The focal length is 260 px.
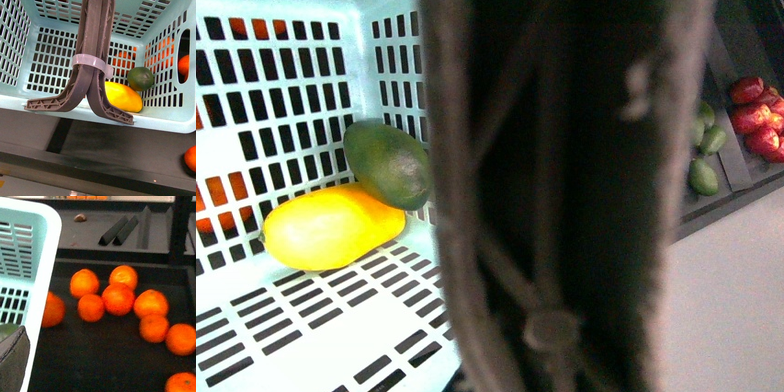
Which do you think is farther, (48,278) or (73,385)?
(73,385)

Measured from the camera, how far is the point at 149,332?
2.096 ft

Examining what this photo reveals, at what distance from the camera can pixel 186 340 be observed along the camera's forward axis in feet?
1.979

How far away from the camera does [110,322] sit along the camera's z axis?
712mm

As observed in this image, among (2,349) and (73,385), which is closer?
(2,349)

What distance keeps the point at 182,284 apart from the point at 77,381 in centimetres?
49.4

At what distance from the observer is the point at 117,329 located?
0.697 m

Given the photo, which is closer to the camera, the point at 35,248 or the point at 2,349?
the point at 2,349

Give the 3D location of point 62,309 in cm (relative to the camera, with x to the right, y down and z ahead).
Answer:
(-8.0, 3.5, 58.9)

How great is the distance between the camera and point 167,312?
0.717m

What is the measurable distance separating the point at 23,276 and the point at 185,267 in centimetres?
56.8

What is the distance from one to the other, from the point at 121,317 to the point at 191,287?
238mm

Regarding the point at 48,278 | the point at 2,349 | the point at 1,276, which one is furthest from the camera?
the point at 1,276

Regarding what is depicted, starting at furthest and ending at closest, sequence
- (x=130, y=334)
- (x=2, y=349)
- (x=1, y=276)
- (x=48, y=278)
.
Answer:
(x=130, y=334) > (x=1, y=276) > (x=48, y=278) > (x=2, y=349)

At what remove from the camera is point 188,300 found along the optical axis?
77.4 centimetres

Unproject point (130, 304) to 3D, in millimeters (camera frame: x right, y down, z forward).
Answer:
(91, 29, 716)

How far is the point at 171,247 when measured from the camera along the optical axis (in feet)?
2.691

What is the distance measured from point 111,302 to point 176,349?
198 mm

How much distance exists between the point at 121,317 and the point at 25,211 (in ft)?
1.516

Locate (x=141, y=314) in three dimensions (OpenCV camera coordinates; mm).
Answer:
(119, 55, 704)

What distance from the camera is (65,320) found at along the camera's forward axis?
2.084 ft

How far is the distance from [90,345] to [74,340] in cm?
4.4

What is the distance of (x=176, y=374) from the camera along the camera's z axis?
1.827 ft
